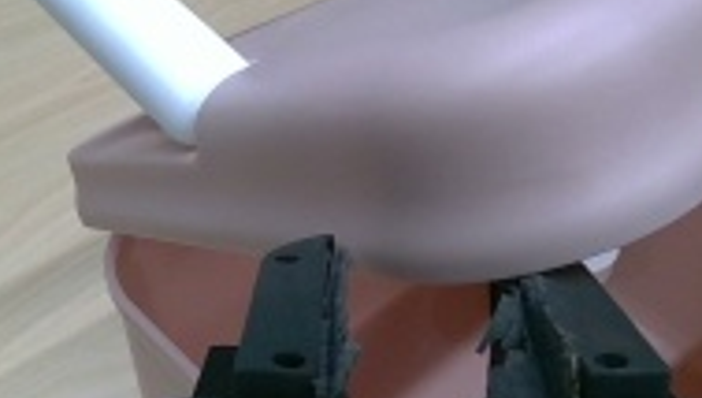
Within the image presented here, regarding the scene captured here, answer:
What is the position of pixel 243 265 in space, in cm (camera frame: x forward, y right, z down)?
(25.6, -3.4, 2.2)

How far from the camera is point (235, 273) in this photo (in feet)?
0.835

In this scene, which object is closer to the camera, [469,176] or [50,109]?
[469,176]

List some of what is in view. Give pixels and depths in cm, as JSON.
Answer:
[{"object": "lid", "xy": [603, 24], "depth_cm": 9.5}]

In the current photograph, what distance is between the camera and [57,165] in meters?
0.408

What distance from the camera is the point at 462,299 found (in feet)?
1.197

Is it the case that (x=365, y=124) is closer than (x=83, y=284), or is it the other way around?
(x=365, y=124)

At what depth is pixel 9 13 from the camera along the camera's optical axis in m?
0.500

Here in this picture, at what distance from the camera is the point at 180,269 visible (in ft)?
0.791

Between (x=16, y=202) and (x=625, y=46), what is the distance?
35.2 centimetres

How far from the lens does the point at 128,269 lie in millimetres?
216

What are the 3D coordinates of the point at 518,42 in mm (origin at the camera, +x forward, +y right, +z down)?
(93, 19, -17)

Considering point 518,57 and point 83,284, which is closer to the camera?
point 518,57

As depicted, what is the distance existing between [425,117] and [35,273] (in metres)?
0.307

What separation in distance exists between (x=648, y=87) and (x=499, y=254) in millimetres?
26

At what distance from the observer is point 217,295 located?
0.822 ft

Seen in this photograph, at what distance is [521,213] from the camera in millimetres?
94

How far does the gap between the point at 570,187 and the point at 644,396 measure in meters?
0.028
